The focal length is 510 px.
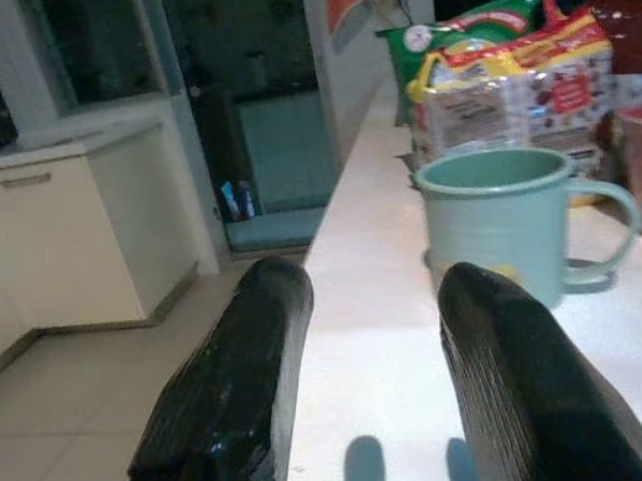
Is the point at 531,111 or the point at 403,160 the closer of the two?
the point at 531,111

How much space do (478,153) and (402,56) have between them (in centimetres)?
19.5

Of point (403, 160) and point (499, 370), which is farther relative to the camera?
point (403, 160)

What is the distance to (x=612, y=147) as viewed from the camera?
0.375 meters

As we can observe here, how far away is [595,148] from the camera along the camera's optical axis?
1.243 feet

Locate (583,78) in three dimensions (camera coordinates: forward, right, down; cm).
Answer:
(36.3, 19.5, -12.0)

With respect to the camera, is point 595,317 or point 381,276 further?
point 381,276

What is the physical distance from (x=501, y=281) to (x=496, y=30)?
16.93 inches

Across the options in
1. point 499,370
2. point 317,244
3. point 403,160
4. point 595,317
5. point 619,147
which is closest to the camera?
point 499,370

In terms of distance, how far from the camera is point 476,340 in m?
0.078

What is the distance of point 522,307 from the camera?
7.4cm

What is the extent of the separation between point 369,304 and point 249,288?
0.248 meters

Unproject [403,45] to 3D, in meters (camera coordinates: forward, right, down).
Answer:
(0.470, 0.079, -0.186)

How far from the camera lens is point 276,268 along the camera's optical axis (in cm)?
9.0

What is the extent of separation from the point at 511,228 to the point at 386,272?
0.119 m

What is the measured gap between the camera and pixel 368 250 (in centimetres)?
40.4

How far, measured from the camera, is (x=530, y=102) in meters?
0.372

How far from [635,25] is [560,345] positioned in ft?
1.301

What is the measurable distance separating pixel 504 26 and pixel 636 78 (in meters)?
0.128

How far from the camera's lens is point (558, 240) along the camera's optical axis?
0.885ft

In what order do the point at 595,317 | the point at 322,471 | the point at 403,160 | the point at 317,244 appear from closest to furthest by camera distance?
the point at 322,471 → the point at 595,317 → the point at 317,244 → the point at 403,160

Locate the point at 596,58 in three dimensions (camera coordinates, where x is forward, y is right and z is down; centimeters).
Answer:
(36.0, 20.4, -13.4)

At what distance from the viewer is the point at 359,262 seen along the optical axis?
0.387 m
